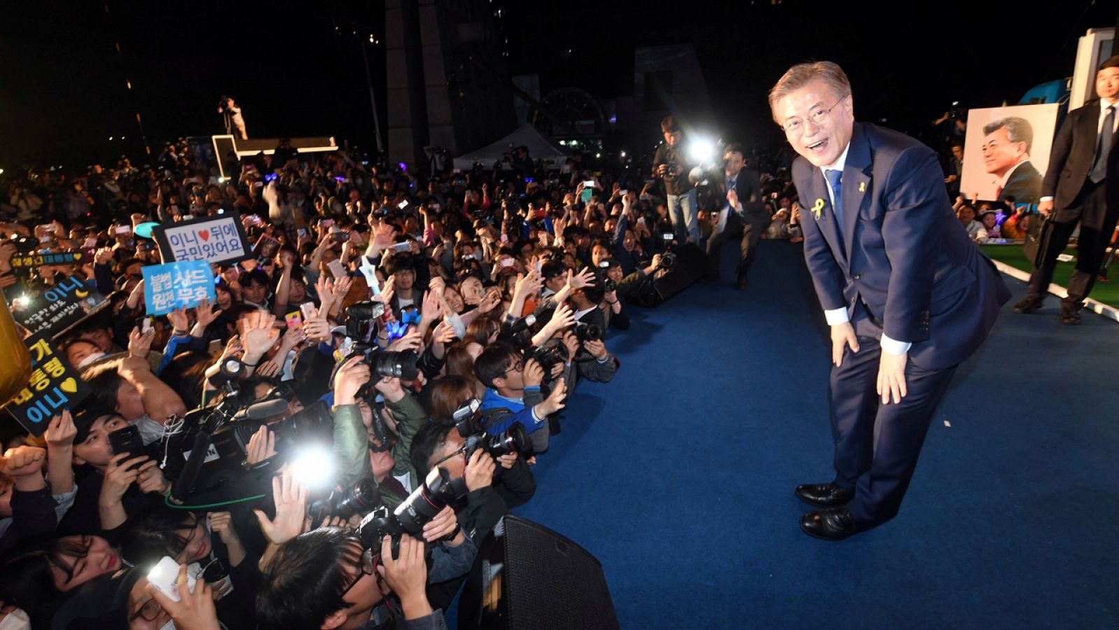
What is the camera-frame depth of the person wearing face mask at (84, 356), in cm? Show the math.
Edges: (69, 362), (99, 346)
Physical span across the line of sight ≈ 22.1 cm
Apparent span = sqrt((99 - 69)^2 + (362 - 346)^2) = 34 px
Focal length ≈ 530 px
Distance from the camera = focal length * physical span / apparent span = 530 * 22.1 / 34 = 344.5 cm
